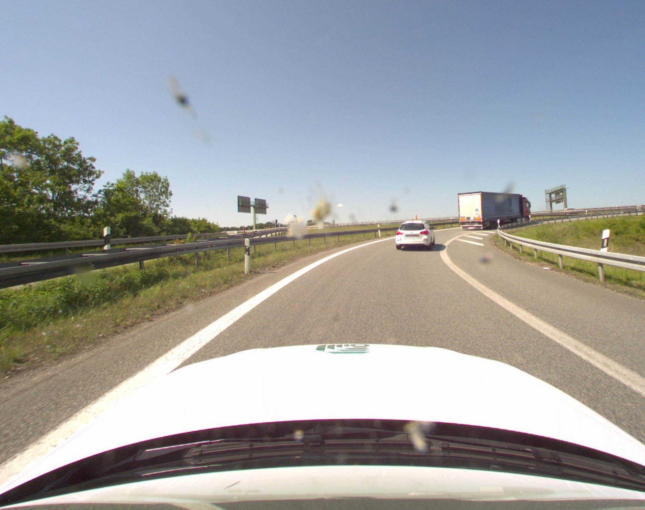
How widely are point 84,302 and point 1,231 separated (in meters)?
17.6

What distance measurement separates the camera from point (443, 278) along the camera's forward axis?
28.5 ft

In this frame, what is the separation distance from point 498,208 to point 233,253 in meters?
32.5

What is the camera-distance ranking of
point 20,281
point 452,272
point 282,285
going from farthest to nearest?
point 452,272 > point 282,285 > point 20,281

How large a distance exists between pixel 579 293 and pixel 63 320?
31.8ft

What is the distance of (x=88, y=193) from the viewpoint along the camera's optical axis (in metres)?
28.0

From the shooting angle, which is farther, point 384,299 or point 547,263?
point 547,263

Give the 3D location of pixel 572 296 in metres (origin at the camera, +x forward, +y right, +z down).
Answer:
(6.57, 5.15, 0.82)

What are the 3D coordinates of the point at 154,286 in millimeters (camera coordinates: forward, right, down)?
(7949, -3879, 681)

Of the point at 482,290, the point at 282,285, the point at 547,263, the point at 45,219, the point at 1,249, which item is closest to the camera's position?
the point at 482,290

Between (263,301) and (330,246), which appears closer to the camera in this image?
(263,301)

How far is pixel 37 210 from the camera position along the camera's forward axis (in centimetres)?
1841

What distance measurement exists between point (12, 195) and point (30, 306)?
672 inches

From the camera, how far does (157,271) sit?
8917 millimetres

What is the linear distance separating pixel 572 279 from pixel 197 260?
10.9 m

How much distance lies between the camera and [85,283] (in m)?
7.18

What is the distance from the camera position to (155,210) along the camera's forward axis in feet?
102

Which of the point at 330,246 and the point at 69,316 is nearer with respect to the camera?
the point at 69,316

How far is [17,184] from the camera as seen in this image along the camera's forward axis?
20.5 meters

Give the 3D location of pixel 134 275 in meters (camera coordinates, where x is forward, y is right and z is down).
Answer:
(8.04, -4.40, 0.44)

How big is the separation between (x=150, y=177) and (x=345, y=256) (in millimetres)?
28158

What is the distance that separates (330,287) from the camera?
7797 millimetres

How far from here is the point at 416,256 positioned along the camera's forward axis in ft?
46.0
